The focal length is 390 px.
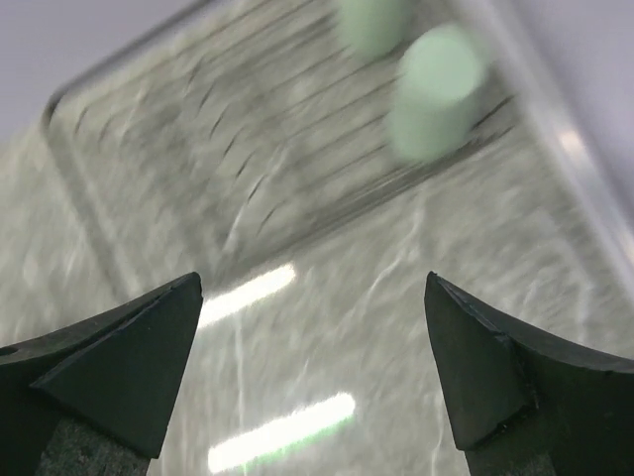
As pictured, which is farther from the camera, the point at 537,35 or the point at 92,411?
the point at 537,35

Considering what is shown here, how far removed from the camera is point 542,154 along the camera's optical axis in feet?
1.379

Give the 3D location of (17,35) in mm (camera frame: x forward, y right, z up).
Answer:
(416, -332, 217)

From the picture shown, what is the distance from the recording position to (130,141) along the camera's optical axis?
496mm

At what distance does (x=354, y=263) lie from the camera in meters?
0.446

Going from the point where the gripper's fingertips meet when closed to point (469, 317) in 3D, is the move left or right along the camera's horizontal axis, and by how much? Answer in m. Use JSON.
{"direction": "right", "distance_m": 0.044}

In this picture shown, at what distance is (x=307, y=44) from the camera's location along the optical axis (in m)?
0.465

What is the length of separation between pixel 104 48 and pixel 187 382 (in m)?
0.421

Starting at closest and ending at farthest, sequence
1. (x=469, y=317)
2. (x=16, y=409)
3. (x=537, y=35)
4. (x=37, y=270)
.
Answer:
(x=16, y=409) < (x=469, y=317) < (x=537, y=35) < (x=37, y=270)

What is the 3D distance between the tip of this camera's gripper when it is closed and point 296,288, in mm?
310

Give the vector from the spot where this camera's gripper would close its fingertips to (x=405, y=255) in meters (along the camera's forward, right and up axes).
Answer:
(0.289, 0.096, -0.003)

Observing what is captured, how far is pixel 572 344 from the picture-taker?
85mm

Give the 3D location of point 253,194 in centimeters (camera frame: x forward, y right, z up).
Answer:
(46.7, -8.6, 4.9)

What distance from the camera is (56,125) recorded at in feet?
1.684

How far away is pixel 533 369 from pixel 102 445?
0.302 feet

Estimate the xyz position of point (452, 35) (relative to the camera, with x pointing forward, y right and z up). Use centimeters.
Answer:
(28.8, 9.5, 15.0)

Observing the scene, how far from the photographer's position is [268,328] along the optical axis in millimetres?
458

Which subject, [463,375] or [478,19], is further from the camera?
[478,19]

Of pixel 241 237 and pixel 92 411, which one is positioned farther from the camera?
pixel 241 237

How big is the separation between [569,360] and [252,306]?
1.370 ft

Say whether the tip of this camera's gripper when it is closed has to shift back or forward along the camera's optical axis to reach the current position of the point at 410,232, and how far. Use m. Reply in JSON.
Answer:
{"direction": "forward", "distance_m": 0.289}

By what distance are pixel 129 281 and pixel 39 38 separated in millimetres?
292

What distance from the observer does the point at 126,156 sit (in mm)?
496

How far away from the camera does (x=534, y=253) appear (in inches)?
16.44

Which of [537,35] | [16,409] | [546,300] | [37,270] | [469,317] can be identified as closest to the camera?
[16,409]

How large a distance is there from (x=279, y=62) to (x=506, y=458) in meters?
0.474

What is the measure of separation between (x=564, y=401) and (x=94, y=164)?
22.37 inches
